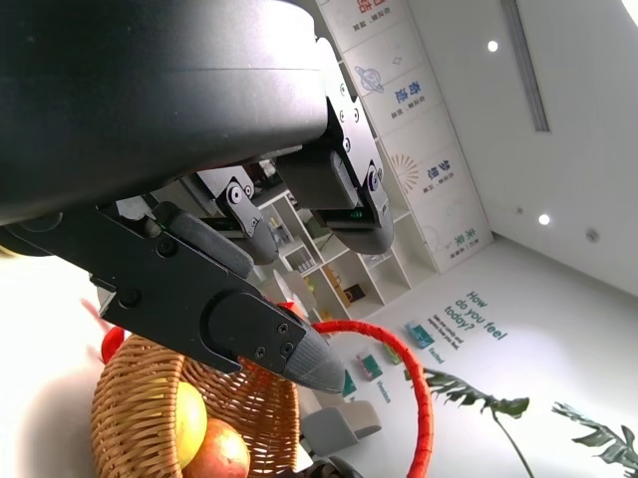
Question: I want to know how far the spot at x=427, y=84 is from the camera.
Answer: 357.6 centimeters

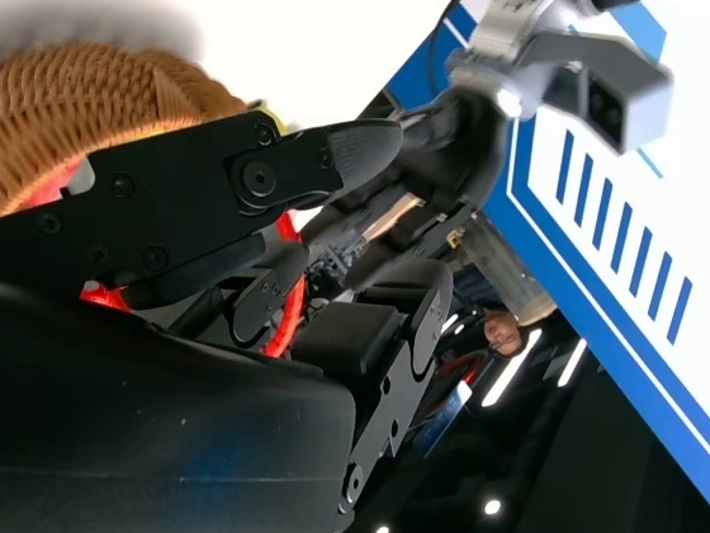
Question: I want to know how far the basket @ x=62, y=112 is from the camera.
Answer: 26.1 centimeters

